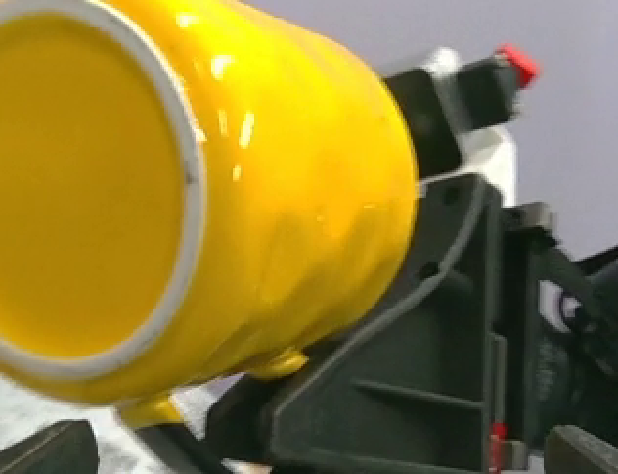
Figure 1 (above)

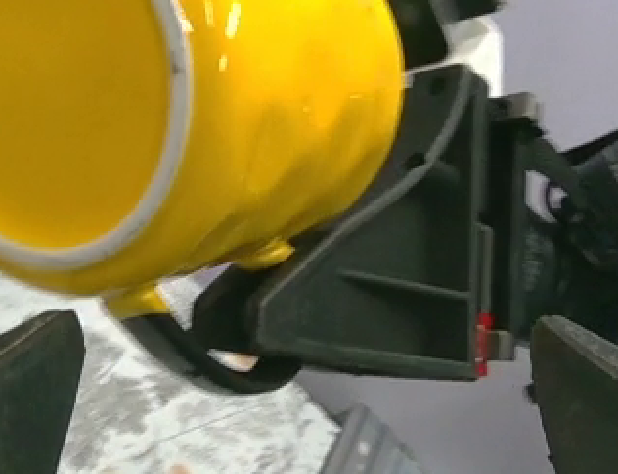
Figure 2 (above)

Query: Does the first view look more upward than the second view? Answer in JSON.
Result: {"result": "yes"}
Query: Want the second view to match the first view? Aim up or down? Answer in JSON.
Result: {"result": "up"}
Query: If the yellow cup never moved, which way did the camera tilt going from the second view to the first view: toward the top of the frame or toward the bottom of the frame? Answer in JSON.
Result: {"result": "toward the top of the frame"}
